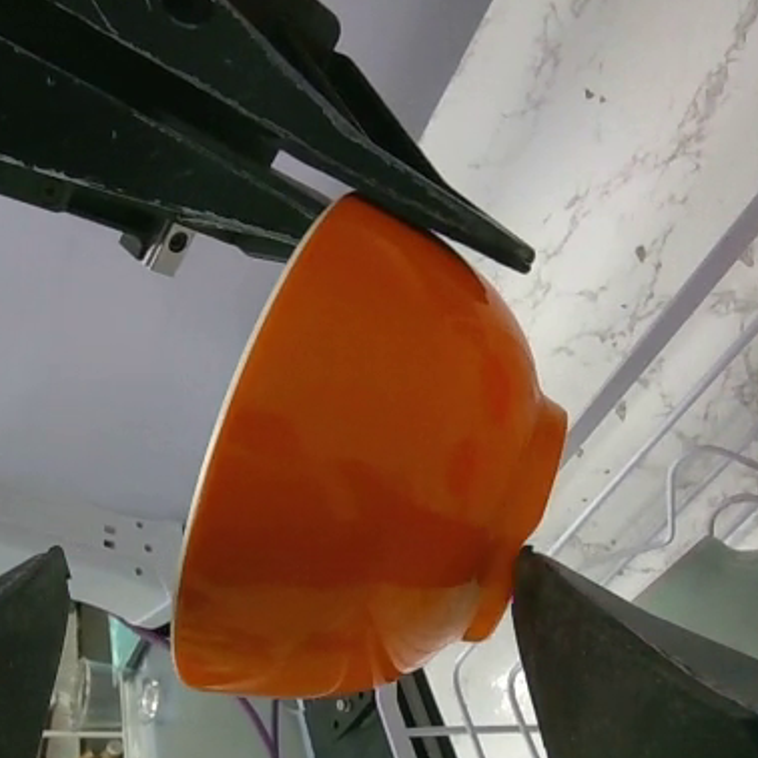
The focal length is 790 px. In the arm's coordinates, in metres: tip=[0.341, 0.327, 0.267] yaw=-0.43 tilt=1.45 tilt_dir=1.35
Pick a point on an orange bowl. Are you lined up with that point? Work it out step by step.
Orange bowl: pixel (375, 484)
Where the gripper would land if it went straight down: (289, 570)
Gap right in the picture ≈ 0.025 m
Gap up in the picture ≈ 0.008 m
Picture right, in the arm's axes = (cos(yaw), sin(yaw)) = (cos(-0.43), sin(-0.43)) = (0.909, -0.417)
Picture up, in the arm's axes = (-sin(yaw), cos(yaw)) = (0.417, 0.909)
Move = gap right × picture right + gap up × picture up = 0.025 × (0.909, -0.417) + 0.008 × (0.417, 0.909) = (0.026, -0.003) m
Target = tip + move = (0.341, 0.327) + (0.026, -0.003) = (0.367, 0.324) m
Distance to move = √(0.026² + (-0.003)²) = 0.026 m
Lined up (within 0.02 m)? 0.026 ≥ 0.02, so no
